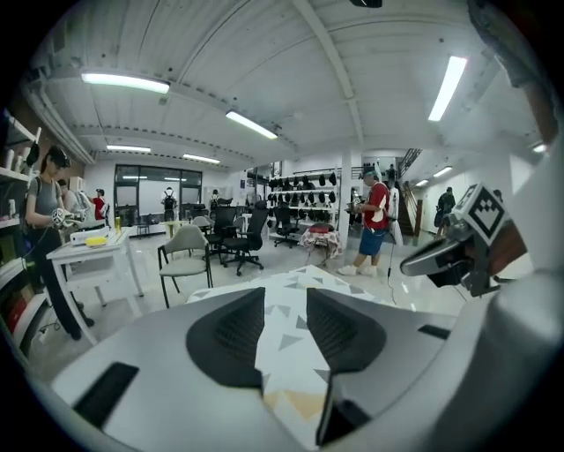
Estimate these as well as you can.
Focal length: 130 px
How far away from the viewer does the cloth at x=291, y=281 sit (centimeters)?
Approximately 62 centimeters.
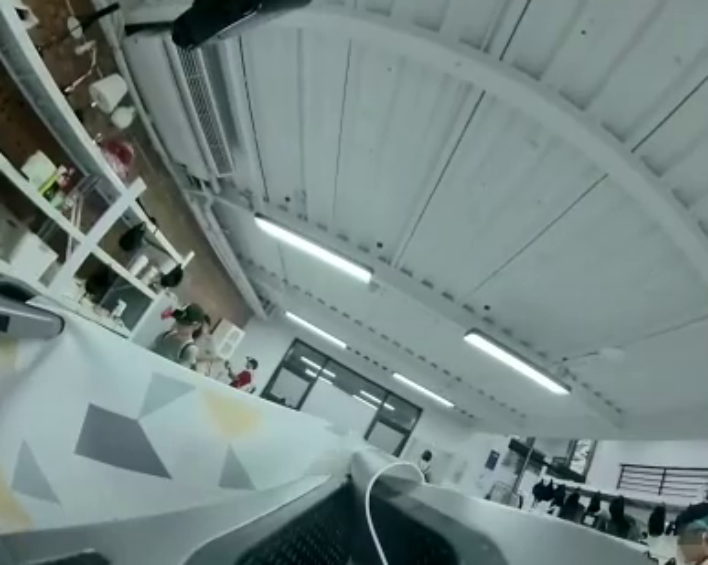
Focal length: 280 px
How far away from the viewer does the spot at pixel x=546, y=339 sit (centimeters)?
Approximately 233 centimeters.
